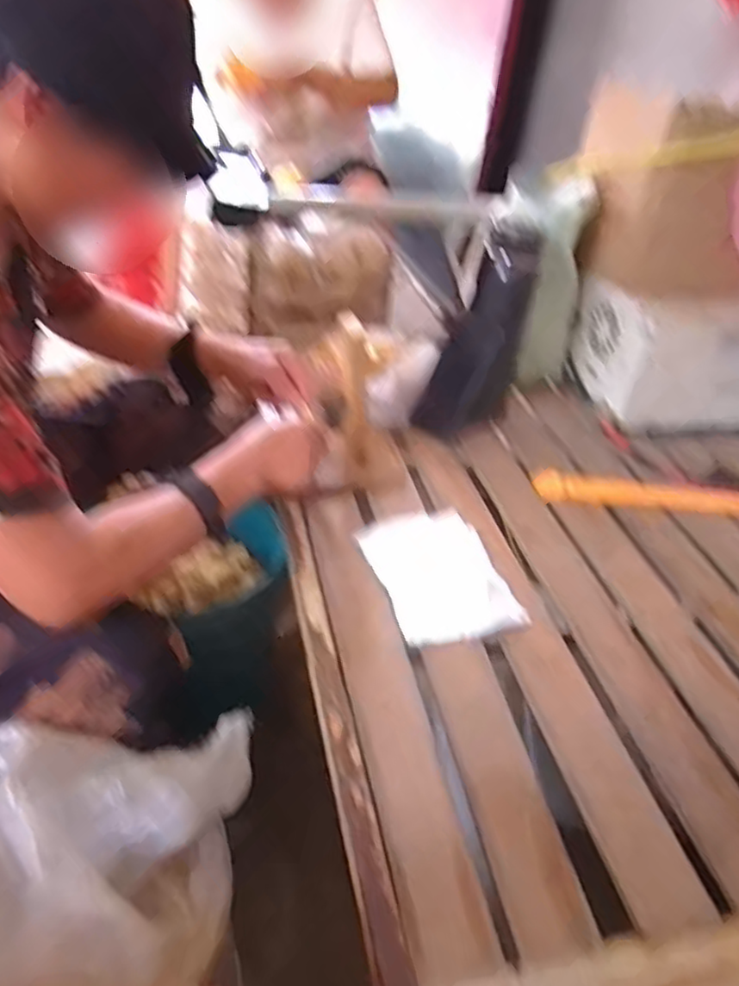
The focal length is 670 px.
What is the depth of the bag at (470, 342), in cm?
85.2
